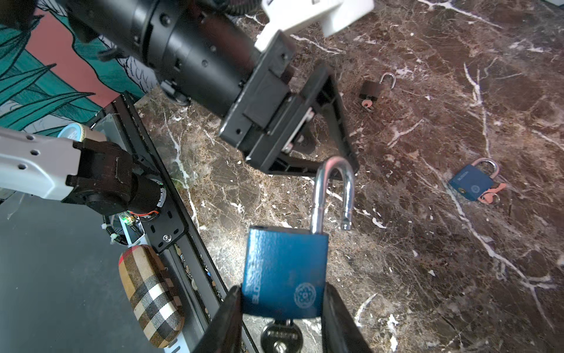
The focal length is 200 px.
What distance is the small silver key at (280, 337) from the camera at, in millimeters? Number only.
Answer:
84
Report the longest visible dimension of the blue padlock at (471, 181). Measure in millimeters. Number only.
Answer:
68
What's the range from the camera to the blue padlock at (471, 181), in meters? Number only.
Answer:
0.275
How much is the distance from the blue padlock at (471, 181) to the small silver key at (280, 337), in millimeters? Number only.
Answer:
333
